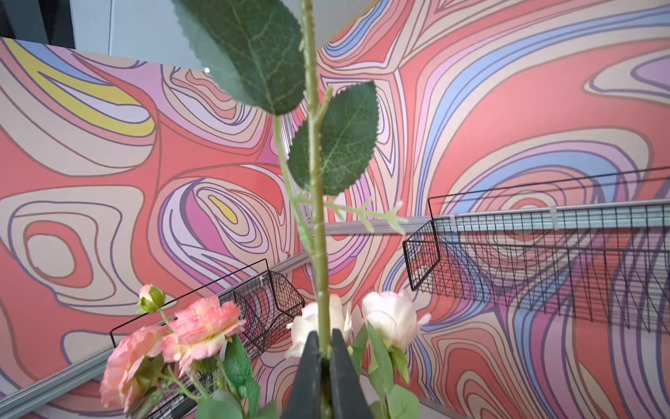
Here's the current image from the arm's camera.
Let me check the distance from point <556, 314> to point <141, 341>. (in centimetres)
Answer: My estimate is 66.4 centimetres.
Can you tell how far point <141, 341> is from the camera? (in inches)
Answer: Depth: 9.9 inches.
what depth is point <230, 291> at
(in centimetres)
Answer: Somewhere near 62.2 centimetres.
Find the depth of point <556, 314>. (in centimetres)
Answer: 44.0 centimetres or so.
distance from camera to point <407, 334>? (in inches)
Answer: About 9.8 inches from the camera.
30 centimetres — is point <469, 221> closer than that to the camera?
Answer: No.
